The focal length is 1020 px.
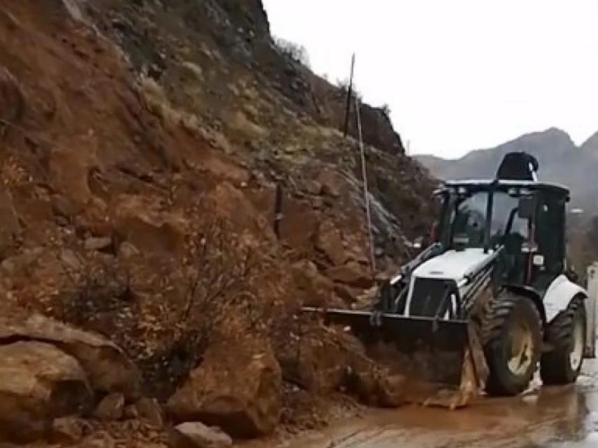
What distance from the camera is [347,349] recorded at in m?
12.0

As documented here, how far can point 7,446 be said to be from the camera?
728 centimetres

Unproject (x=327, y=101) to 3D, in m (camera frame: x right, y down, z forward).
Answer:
(0.92, -3.95, 32.83)

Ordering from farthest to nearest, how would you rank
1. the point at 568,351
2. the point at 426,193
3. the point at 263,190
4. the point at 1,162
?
the point at 426,193, the point at 263,190, the point at 568,351, the point at 1,162

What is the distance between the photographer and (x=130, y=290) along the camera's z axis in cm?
990

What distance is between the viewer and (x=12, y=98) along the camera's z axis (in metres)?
13.2

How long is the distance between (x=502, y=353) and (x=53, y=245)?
5.50 m

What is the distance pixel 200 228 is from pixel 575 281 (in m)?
6.48

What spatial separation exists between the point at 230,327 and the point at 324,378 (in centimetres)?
197

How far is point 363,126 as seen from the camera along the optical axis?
32.3 m

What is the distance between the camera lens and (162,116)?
17512 millimetres

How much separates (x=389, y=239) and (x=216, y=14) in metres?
9.00

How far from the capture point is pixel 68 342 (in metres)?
8.26

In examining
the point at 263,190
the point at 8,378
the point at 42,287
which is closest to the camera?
the point at 8,378

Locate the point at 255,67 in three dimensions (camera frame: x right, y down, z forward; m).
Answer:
(-1.19, -4.28, 27.72)

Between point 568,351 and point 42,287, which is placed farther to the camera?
point 568,351

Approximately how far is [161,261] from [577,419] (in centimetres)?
498

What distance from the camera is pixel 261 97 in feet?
84.3

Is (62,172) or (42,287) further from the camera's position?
(62,172)

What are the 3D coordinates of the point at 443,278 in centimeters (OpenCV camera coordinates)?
(182, 69, 1287)

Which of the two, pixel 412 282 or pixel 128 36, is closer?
pixel 412 282

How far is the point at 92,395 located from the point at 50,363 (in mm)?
613

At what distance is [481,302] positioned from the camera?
42.0 feet
